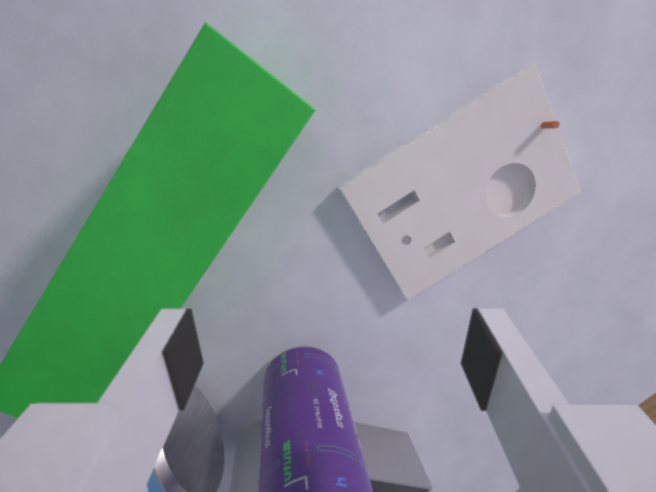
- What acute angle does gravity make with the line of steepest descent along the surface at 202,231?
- 90°.
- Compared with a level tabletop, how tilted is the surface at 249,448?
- 89°.
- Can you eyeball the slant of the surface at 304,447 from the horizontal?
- 90°.
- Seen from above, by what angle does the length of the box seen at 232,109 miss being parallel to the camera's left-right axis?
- 54°.
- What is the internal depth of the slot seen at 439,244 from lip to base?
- 6 millimetres.
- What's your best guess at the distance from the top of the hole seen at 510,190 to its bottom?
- 7 millimetres.
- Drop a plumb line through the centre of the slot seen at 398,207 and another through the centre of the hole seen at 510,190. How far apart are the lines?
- 73 millimetres.
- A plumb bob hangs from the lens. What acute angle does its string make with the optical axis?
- 19°.
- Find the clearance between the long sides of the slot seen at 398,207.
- 8 millimetres.
